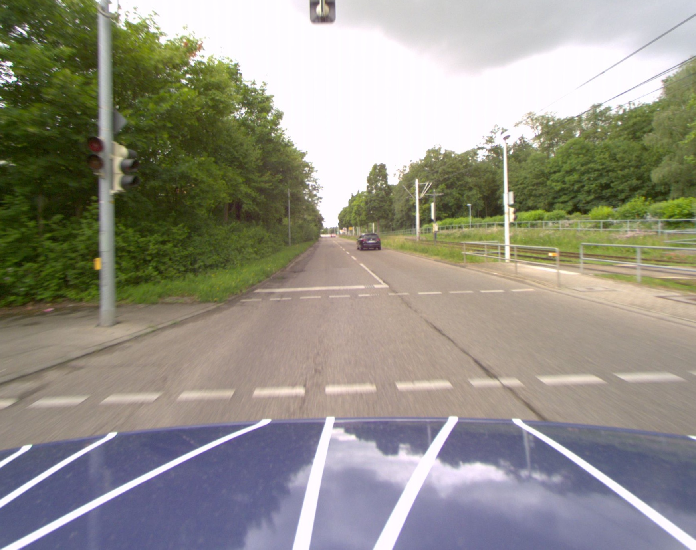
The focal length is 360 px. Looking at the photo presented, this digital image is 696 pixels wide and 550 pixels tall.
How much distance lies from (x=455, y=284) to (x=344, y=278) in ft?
12.6

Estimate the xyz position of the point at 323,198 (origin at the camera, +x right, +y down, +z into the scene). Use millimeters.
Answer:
(-3604, -10579, 49172)

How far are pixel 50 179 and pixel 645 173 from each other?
68415 millimetres

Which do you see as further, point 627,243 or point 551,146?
point 551,146

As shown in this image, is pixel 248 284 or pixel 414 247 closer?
pixel 248 284

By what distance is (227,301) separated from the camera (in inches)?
345

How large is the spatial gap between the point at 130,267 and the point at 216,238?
3.98 m

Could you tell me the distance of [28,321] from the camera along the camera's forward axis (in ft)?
22.9

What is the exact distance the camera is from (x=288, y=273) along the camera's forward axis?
1525cm

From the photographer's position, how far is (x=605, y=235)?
23.6 meters

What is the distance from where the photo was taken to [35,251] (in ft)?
25.8

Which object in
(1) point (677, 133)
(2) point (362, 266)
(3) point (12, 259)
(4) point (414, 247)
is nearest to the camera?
(3) point (12, 259)

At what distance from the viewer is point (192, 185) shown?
10222 millimetres

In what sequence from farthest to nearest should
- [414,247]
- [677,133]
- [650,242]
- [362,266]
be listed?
[677,133] → [414,247] → [650,242] → [362,266]

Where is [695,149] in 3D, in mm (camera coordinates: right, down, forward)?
(35519, -12923, 37969)

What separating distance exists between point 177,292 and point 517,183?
75091mm

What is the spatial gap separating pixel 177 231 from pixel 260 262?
6.63 m

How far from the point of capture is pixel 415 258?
2190cm

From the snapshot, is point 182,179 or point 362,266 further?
point 362,266

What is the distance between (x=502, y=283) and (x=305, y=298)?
5996 mm

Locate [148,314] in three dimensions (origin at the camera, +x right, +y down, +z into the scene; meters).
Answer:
(-4.27, 0.82, 7.67)

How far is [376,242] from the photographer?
1142 inches

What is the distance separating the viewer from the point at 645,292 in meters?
8.99
